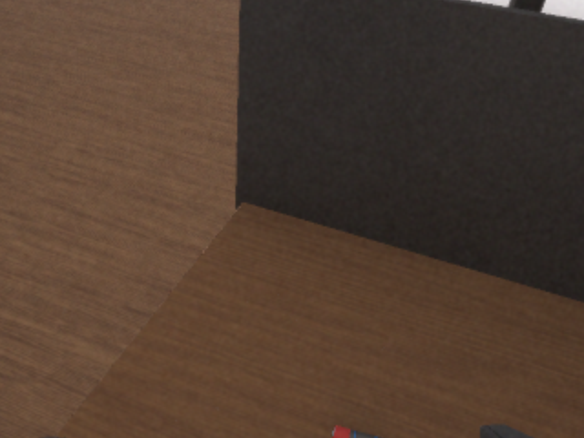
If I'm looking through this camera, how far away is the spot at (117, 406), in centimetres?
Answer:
43
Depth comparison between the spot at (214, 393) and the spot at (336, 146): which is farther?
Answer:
spot at (336, 146)
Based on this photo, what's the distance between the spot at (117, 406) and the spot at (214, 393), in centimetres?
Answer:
9
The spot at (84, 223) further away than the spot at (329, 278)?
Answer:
yes
